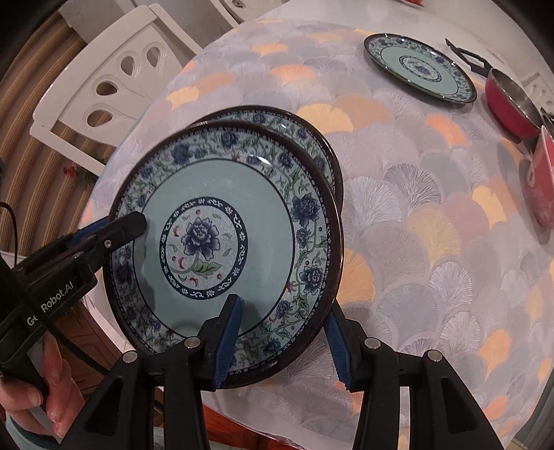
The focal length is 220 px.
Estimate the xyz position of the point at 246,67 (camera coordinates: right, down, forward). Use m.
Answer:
(-0.038, -0.201, 0.219)

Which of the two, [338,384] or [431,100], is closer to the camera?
[338,384]

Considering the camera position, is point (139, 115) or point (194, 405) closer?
point (194, 405)

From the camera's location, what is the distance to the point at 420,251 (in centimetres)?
13.1

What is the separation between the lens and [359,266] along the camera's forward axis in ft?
0.45

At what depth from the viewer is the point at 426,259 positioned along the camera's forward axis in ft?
0.42

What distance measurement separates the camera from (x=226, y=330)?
3.10 inches

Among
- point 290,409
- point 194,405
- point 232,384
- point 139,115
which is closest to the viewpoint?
point 194,405

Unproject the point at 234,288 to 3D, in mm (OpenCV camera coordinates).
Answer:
(-25, 36, 119)

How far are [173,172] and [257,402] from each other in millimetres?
176

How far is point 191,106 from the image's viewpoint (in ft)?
0.69

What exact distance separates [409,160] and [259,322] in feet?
0.56

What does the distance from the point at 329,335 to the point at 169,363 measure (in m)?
0.07

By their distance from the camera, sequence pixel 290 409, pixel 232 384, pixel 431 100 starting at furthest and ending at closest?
pixel 431 100 > pixel 290 409 > pixel 232 384

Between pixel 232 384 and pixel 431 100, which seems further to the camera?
pixel 431 100

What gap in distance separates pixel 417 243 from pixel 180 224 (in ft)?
0.54

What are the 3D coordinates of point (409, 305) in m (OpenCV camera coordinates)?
(0.092, 0.054, 0.121)

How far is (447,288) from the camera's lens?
119 mm

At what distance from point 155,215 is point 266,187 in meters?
0.08

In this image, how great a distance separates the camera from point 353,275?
13.5cm

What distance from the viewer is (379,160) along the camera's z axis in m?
0.16

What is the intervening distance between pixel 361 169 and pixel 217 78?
0.694 ft

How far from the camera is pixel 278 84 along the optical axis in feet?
0.65
